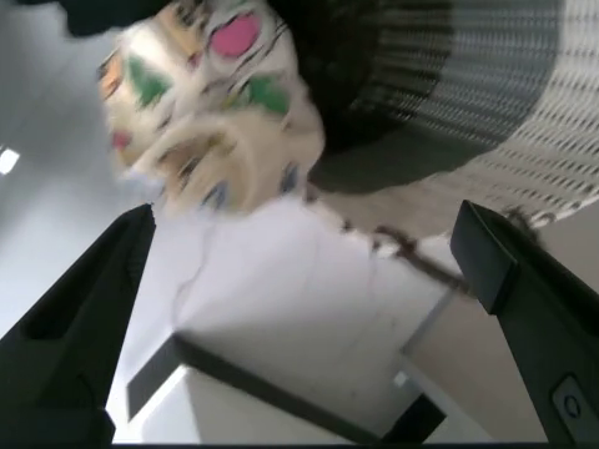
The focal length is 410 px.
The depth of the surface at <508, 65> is 52.9 cm.
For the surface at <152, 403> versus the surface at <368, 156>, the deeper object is the surface at <152, 403>.
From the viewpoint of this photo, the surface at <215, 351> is 83.0 cm away.
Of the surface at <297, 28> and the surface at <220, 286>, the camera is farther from the surface at <220, 286>.
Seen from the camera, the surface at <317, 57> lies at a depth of 64.6 cm.
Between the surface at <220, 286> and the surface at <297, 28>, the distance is 47.4 cm.
